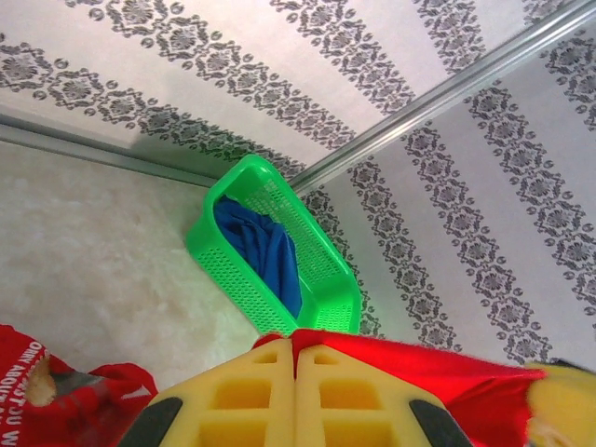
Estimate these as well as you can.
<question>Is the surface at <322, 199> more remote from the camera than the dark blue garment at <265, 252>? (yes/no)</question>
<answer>Yes.</answer>
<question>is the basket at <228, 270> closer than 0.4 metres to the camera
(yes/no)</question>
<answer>No.</answer>
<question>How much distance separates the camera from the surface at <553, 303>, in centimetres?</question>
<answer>59.6 centimetres.</answer>
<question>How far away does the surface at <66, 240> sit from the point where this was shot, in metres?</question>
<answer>Its depth is about 0.424 metres.</answer>
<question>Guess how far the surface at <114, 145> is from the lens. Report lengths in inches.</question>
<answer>The camera is 21.7 inches from the surface at <114, 145>.</answer>
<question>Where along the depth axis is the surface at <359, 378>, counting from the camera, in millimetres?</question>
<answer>72 millimetres, roughly.</answer>
